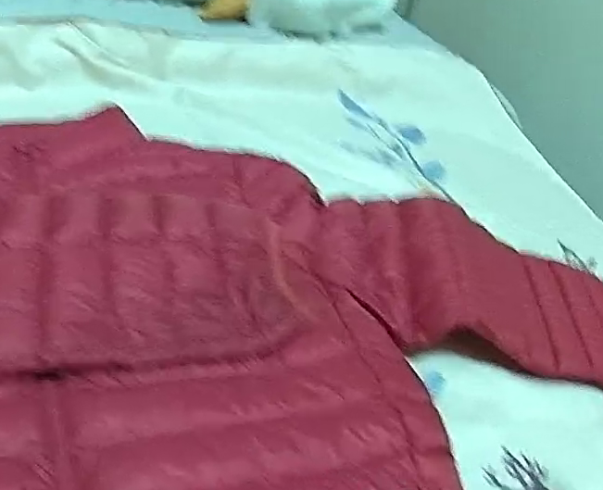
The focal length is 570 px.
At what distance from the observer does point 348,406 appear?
0.939 feet

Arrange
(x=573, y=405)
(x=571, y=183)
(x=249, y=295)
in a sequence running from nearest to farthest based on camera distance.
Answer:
(x=249, y=295), (x=573, y=405), (x=571, y=183)

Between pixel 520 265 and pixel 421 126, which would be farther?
pixel 421 126

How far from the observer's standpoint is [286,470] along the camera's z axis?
243 mm

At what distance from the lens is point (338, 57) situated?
0.758m

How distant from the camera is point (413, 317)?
1.230 feet

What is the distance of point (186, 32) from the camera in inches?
25.82

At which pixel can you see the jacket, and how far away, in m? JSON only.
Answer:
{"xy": [56, 479], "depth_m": 0.205}

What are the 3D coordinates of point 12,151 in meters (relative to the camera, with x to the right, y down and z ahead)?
(-0.214, -0.078, 0.395)

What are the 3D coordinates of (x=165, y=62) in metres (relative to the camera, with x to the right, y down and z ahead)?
(-0.148, -0.218, 0.640)

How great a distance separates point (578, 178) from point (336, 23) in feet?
2.177

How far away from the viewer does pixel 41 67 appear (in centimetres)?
57.8

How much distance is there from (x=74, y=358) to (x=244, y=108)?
1.503ft

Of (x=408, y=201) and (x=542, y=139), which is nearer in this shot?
(x=408, y=201)

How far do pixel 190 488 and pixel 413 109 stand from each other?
0.687m

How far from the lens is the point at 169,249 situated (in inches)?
12.89

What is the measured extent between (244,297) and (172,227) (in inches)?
2.54

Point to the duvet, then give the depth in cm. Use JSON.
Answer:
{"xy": [503, 182], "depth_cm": 69.7}

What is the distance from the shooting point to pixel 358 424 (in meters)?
0.278
